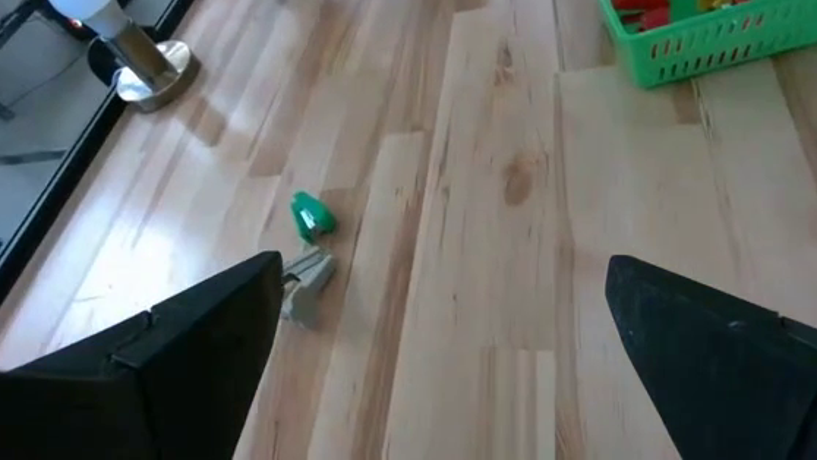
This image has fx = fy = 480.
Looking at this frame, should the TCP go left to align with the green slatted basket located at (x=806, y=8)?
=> no
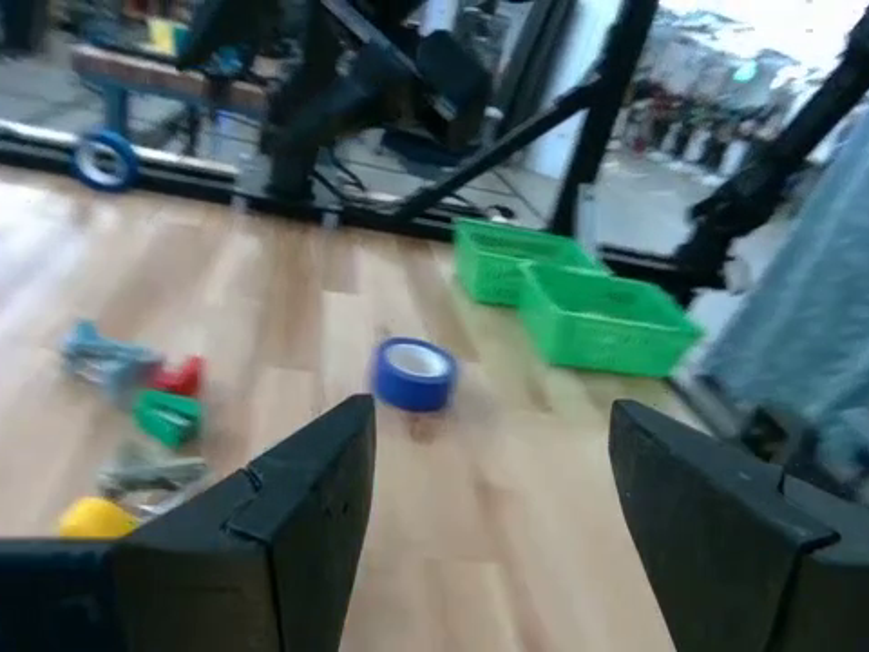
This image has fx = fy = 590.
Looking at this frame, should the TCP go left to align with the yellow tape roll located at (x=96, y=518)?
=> yes
